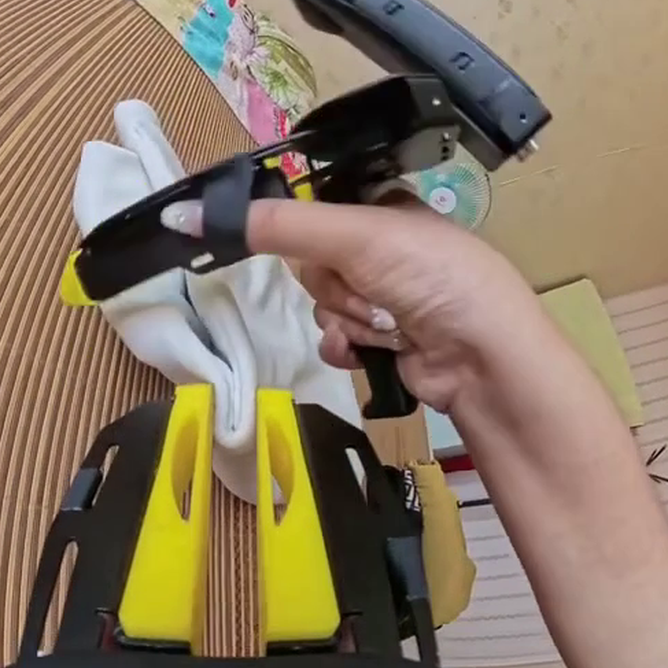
1. Which lies at the greater depth: pixel 302,579 or pixel 543,235?
pixel 543,235
2. i need the depth for pixel 554,283
Answer in millimeters. A rough figure will do.
2070 millimetres
3. I want the depth gap: how far behind pixel 372,622 is pixel 113,73, in millimeters? A rough figure will do.
247 millimetres
